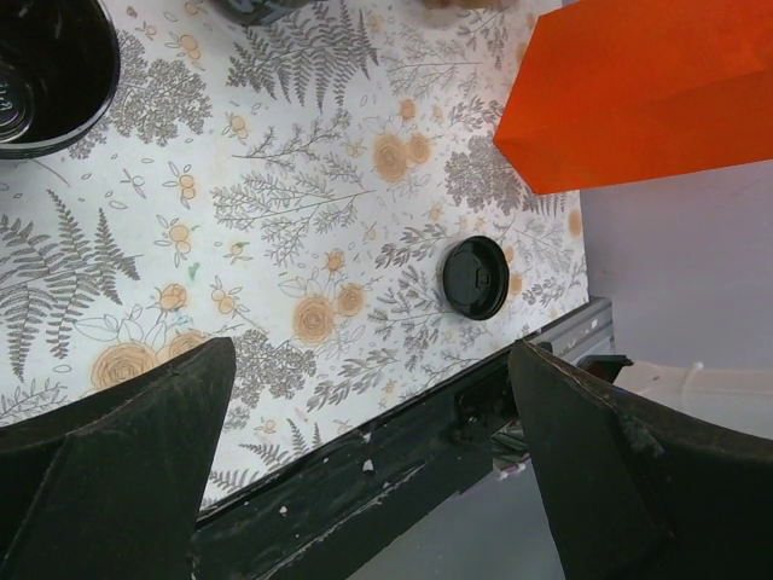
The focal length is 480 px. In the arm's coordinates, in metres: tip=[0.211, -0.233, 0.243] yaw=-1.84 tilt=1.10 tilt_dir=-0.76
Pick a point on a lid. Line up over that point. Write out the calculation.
Lid: pixel (476, 272)
Going straight down, the gripper lands at: (146, 326)
Offset right in the picture ≈ 0.338 m
Offset up in the picture ≈ 0.053 m
Picture right, in the arm's axes = (cos(yaw), sin(yaw)) = (cos(-1.84), sin(-1.84)) = (-0.266, -0.964)
Picture up, in the arm's axes = (-sin(yaw), cos(yaw)) = (0.964, -0.266)
Move = offset right × picture right + offset up × picture up = 0.338 × (-0.266, -0.964) + 0.053 × (0.964, -0.266) = (-0.039, -0.340) m
Goal = tip + move = (0.211, -0.233) + (-0.039, -0.340) = (0.172, -0.573) m
Distance to move = √((-0.039)² + (-0.340)²) = 0.342 m
Lined up to begin with (within 0.02 m)? 0.342 ≥ 0.02, so no
